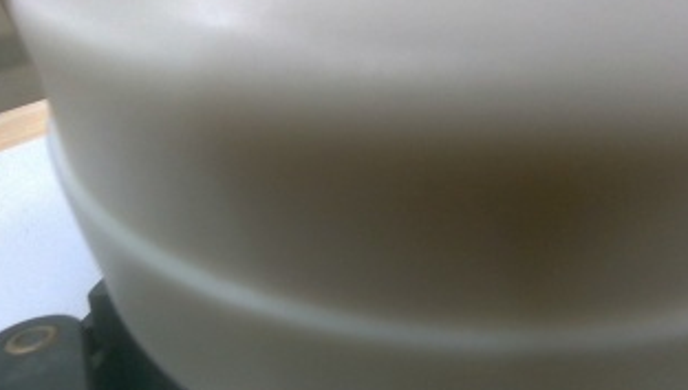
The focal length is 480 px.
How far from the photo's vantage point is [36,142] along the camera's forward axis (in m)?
0.25

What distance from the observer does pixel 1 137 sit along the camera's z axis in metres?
0.30

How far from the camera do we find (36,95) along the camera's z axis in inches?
48.66

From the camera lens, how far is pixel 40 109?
32.8cm

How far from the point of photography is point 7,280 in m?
0.18

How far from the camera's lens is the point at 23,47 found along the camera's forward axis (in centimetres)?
117.4

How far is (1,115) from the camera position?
32.6cm
